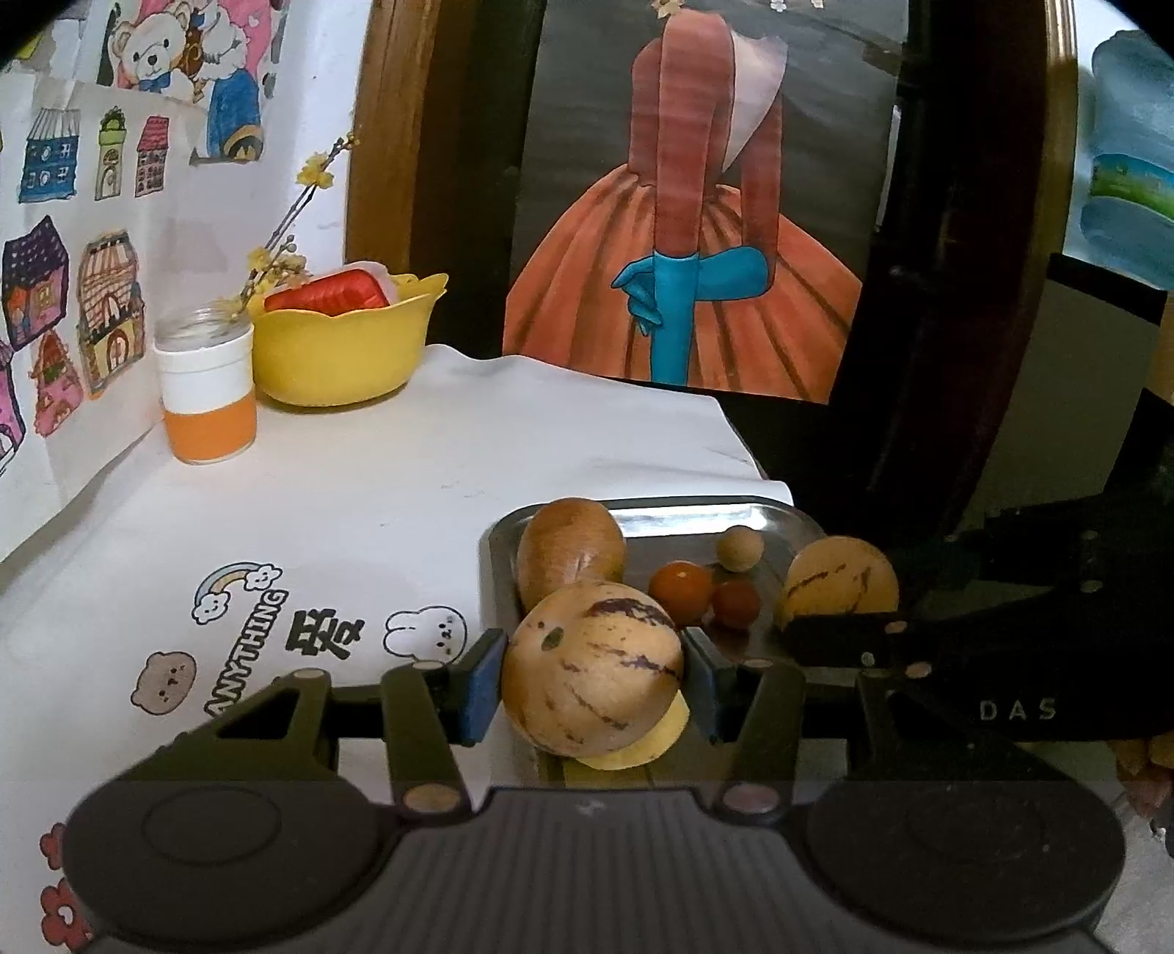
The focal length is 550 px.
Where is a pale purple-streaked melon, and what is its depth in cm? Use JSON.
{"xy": [593, 672], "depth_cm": 12.7}
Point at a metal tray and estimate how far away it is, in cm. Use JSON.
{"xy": [682, 514], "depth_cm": 33.7}
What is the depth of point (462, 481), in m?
0.37
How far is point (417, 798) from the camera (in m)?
0.06
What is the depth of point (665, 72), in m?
0.60
